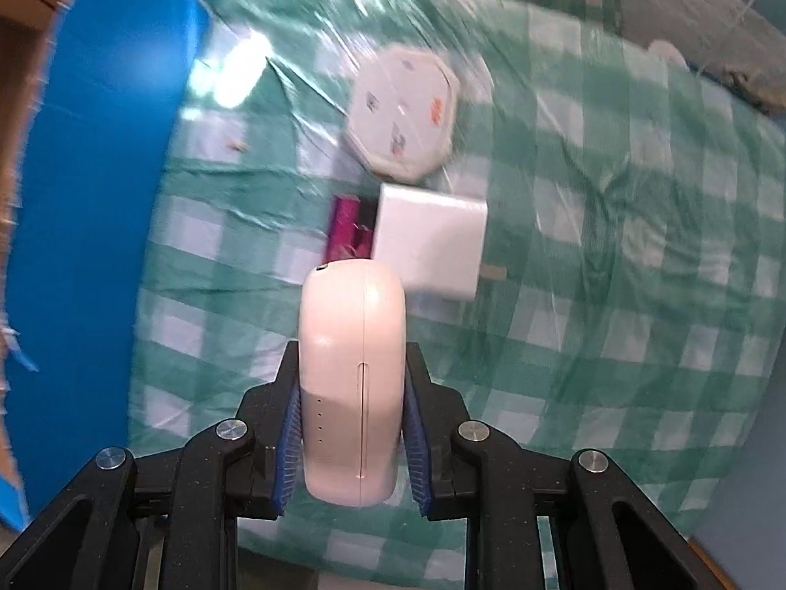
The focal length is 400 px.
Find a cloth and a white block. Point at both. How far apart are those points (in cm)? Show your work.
Cloth: at (597, 288), depth ≈ 19.7 cm
White block: at (430, 239), depth ≈ 18.0 cm
Difference in the image plane ≈ 10.6 cm
Depth difference = 19.7 - 18.0 = 1.7 cm
Distance = sqrt(difference in the image plane^2 + depth difference^2) = sqrt(10.6^2 + 1.7^2) = 10.7 cm
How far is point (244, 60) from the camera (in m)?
0.213
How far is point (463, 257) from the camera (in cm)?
17.9
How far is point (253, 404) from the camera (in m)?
0.087
